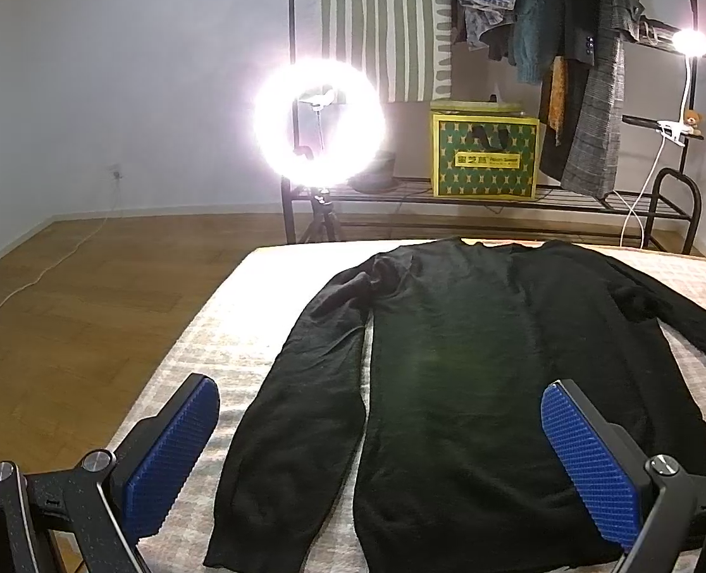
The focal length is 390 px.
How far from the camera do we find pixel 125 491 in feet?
0.220

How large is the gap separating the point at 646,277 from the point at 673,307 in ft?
0.280

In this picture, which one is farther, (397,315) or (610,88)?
(610,88)

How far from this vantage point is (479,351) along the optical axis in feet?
1.470

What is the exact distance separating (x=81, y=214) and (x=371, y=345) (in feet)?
7.817

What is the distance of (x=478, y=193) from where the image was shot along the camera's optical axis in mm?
1198

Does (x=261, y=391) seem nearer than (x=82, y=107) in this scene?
Yes

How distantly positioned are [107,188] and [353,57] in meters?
1.640

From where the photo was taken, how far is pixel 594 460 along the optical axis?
0.080 meters

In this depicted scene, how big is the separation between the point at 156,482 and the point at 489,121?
1.210 metres

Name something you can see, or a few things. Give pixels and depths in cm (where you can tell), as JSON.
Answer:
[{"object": "black sweater", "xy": [477, 408], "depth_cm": 37.5}, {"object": "ring light", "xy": [320, 126]}]

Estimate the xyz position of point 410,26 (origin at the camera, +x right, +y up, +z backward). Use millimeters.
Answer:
(163, 779, -986)

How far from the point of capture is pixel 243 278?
0.684m

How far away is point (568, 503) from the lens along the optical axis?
258 millimetres

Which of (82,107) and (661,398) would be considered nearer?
(661,398)

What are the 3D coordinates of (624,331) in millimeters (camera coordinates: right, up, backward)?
(375, -66, -451)

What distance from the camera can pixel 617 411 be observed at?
349 mm

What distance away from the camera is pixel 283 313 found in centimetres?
57.5
